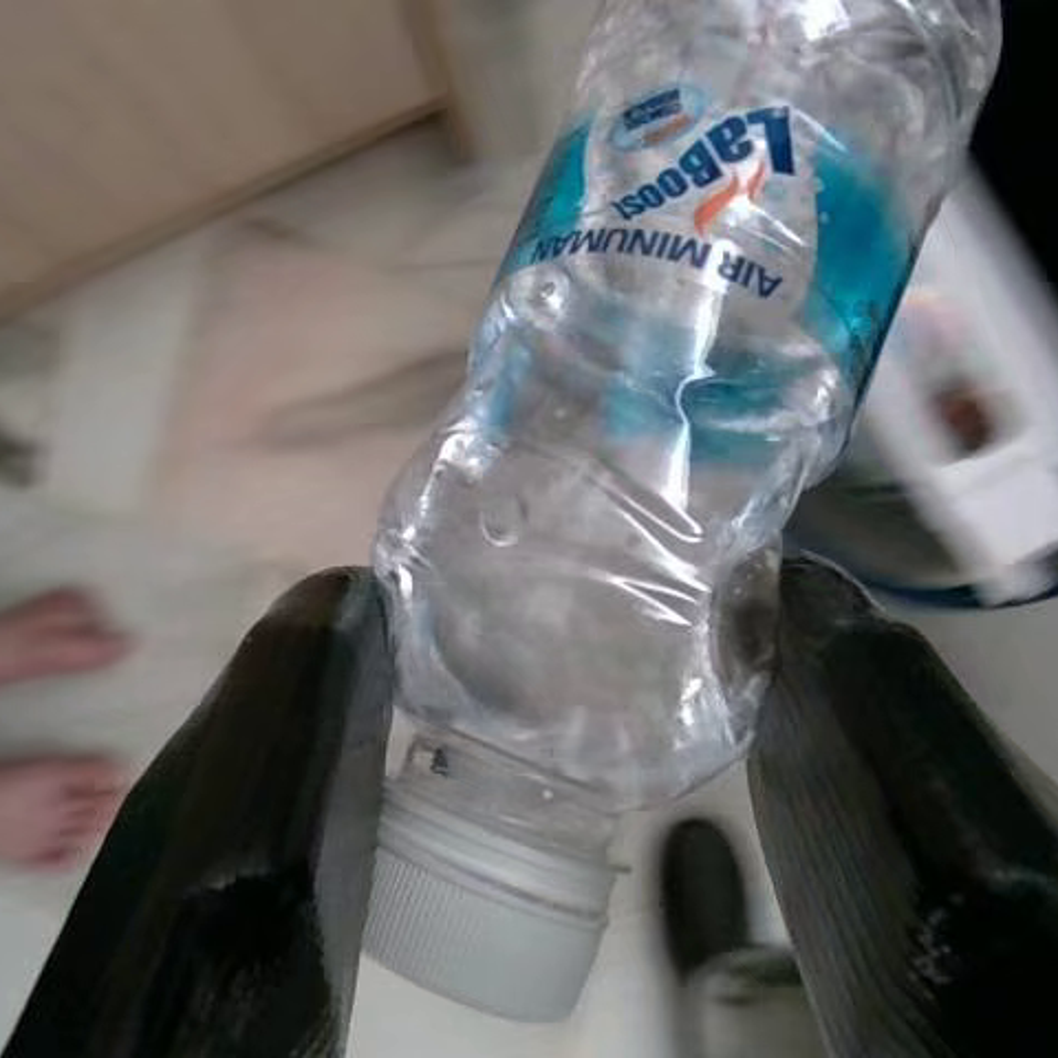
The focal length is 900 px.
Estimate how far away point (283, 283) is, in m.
0.817
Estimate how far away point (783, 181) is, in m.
0.095
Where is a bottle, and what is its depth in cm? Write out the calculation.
Position in the image: (750, 170)
Edges: (456, 400), (783, 520)
Size in pixels = √((783 − 456)² + (520 − 400)²) = 348 px
Real size ≈ 3.9 cm
Depth = focal length × real size / size in pixels = 900 × 3.9 / 348 = 10.1 cm
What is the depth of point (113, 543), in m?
0.800
